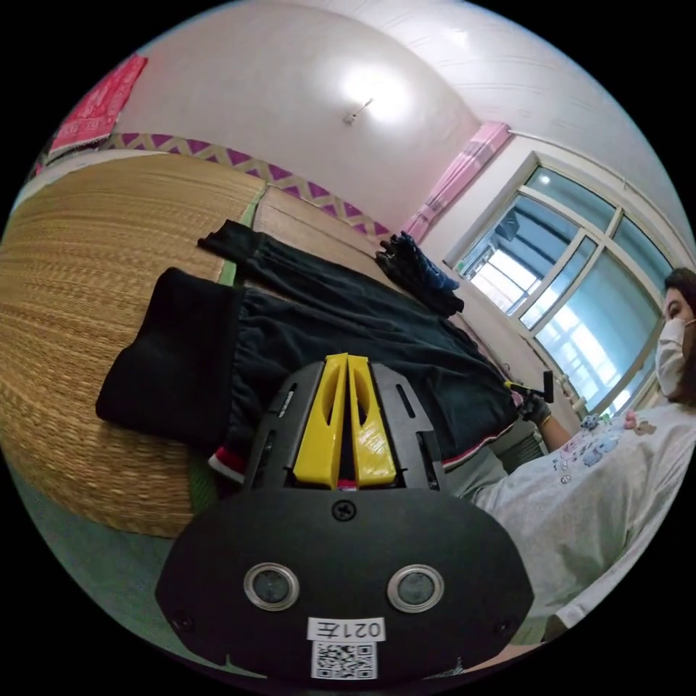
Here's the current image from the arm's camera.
**Question:** What is the depth value of pixel (422,302)?
[A] 0.44 metres
[B] 0.89 metres
**Answer:** B

**Question:** Which sits in front relative to the camera, pixel (387,185) or pixel (261,286)?
[A] pixel (387,185)
[B] pixel (261,286)
**Answer:** B

**Question:** how far away is pixel (387,185) from pixel (325,177)
[A] 0.07 metres
[B] 0.33 metres
[C] 0.16 metres
[D] 0.71 metres
**Answer:** D

